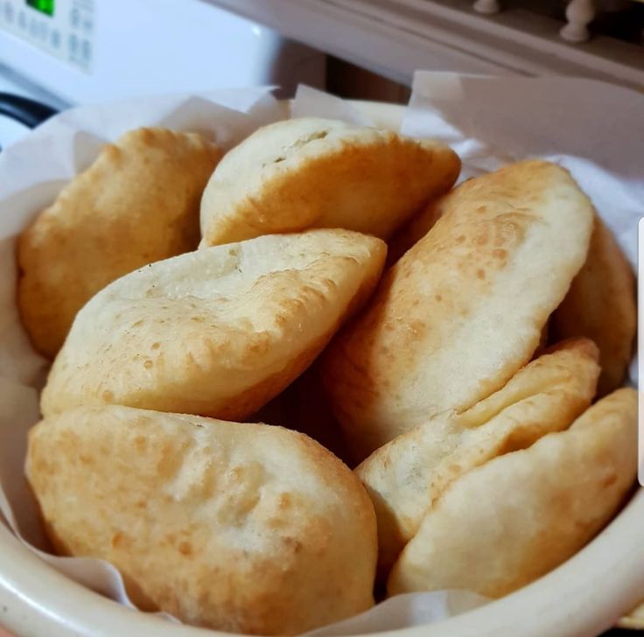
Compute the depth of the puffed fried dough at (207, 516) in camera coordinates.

378 mm

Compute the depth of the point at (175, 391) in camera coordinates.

410 mm

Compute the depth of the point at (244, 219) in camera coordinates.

485 mm

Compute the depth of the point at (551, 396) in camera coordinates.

396 mm

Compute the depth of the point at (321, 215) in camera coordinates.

488 mm

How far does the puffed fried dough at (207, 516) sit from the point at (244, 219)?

149 mm

